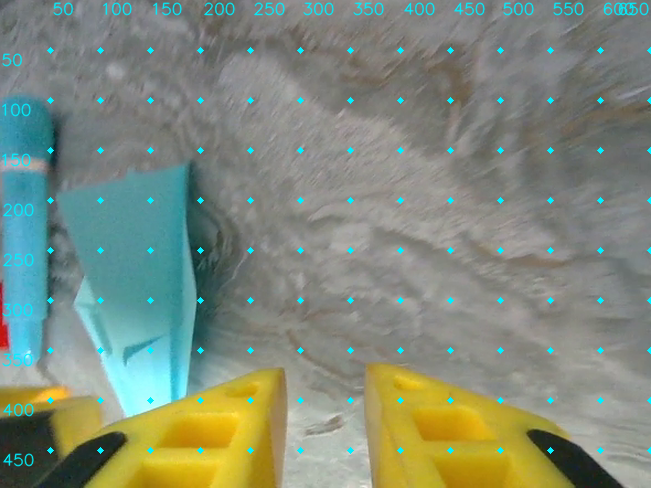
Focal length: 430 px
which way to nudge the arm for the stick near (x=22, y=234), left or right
left
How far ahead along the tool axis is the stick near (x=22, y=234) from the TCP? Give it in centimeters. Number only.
25.9
